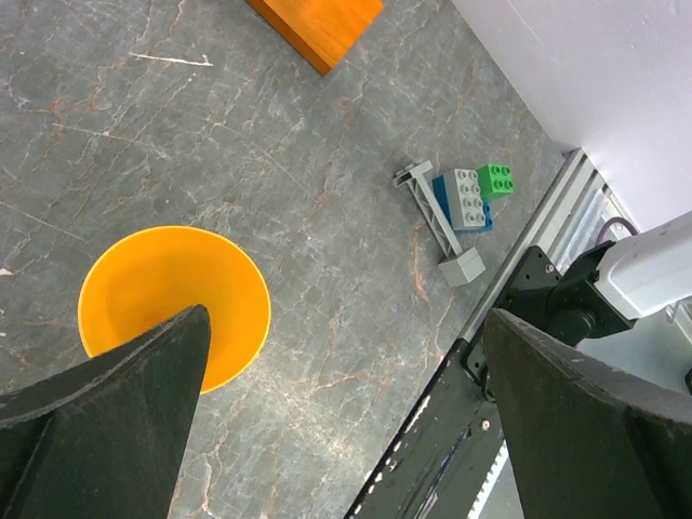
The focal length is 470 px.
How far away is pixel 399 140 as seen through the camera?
0.52 meters

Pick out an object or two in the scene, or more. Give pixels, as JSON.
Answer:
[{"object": "orange cup", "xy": [173, 284]}]

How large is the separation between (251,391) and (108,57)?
29.9 cm

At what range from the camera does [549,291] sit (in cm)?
49.7

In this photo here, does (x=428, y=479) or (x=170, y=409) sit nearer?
(x=170, y=409)

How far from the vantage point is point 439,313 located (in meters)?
0.50

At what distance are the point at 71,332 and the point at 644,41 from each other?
0.68m

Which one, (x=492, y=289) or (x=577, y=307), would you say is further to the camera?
(x=492, y=289)

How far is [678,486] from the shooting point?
60mm

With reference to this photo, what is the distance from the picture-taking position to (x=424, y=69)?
56.1cm

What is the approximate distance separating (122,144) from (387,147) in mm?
263

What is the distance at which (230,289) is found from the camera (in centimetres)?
25.8

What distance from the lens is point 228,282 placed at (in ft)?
0.84

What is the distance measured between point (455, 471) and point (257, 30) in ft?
1.58

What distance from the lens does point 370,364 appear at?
0.45 m

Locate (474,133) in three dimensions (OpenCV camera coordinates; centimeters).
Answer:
(16.1, -15.8, 58.5)

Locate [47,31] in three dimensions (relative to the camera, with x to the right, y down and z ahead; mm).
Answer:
(-232, -177, 365)

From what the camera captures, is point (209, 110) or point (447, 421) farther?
point (447, 421)
